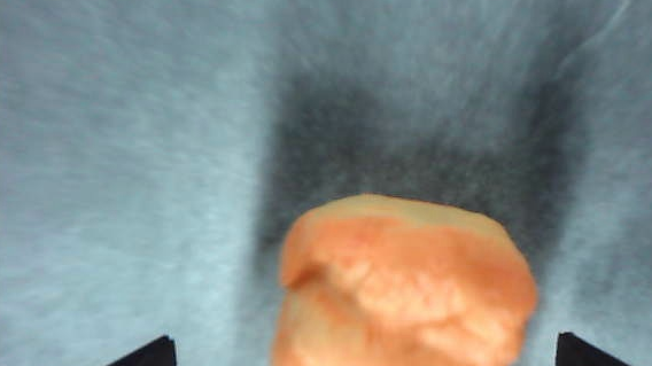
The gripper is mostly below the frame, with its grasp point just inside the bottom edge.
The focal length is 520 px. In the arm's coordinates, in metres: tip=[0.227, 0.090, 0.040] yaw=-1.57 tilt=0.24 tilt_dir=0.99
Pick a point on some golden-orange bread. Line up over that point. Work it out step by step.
Golden-orange bread: pixel (402, 355)
Spot straight below the gripper: (369, 350)
Offset right in the picture: about 0.010 m
Offset up in the picture: about 0.008 m
Picture right, in the arm's axes = (cos(yaw), sin(yaw)) = (cos(-1.57), sin(-1.57)) = (0.001, -1.000)
Picture up, in the arm's axes = (-sin(yaw), cos(yaw)) = (1.000, 0.001)
Move = offset right * picture right + offset up * picture up = 0.010 * (0.001, -1.000) + 0.008 * (1.000, 0.001) = (0.008, -0.010) m
New position = tip + move = (0.227, 0.090) + (0.008, -0.010) = (0.235, 0.080) m
Distance to move = sqrt(0.008^2 + (-0.010)^2) = 0.013 m
Lined up already (within 0.02 m)? 0.013 < 0.02, so yes
